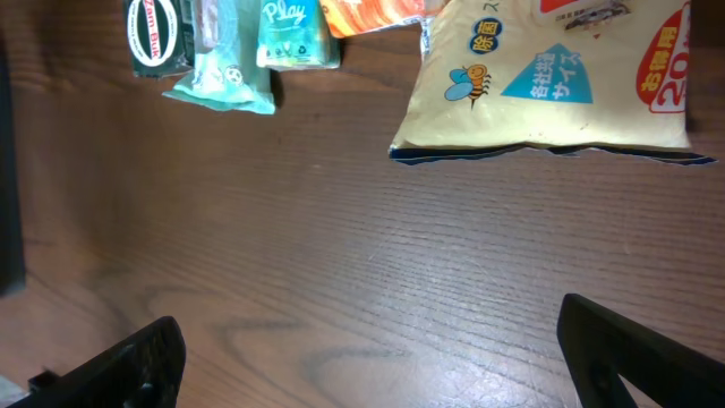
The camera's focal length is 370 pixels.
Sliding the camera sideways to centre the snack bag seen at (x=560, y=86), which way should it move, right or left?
right
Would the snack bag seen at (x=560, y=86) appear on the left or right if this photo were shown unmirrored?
right
